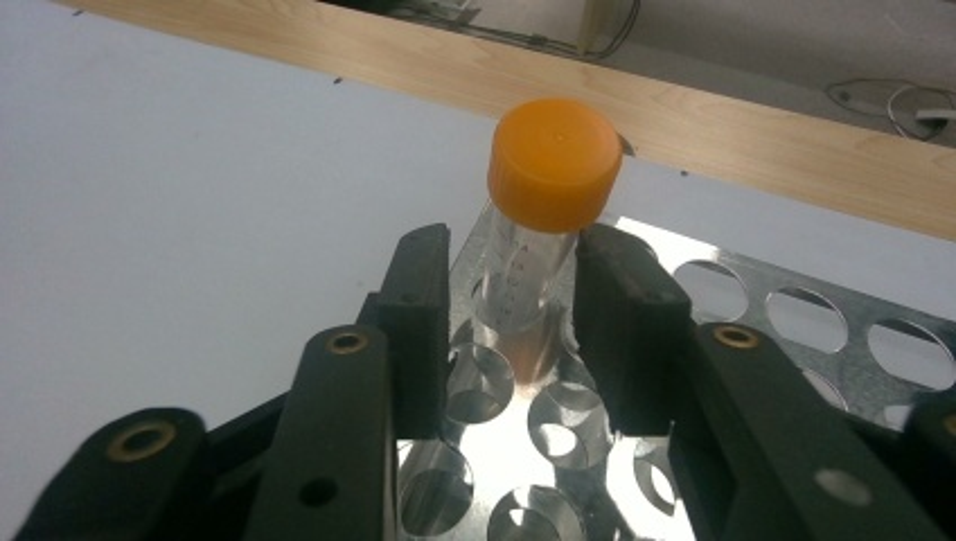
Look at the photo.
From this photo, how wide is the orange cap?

1.9 cm

